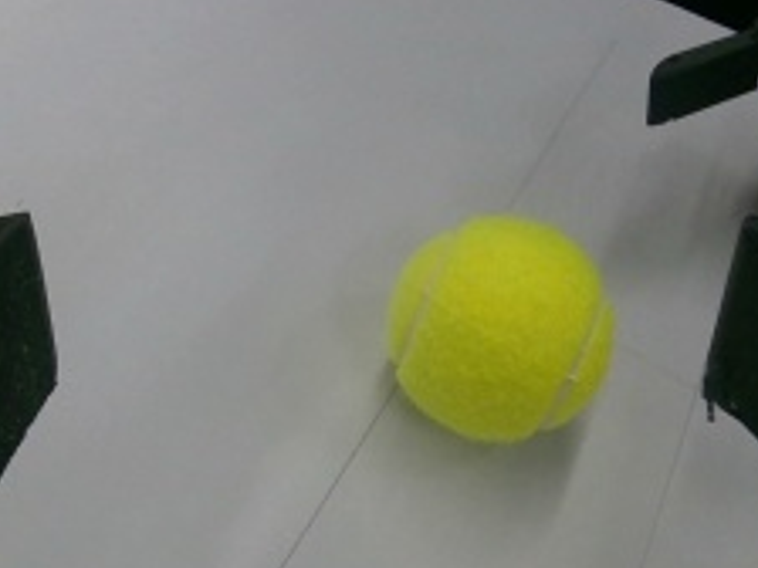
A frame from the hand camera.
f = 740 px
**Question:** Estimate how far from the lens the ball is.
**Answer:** 193 millimetres

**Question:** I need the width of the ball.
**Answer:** 63 millimetres

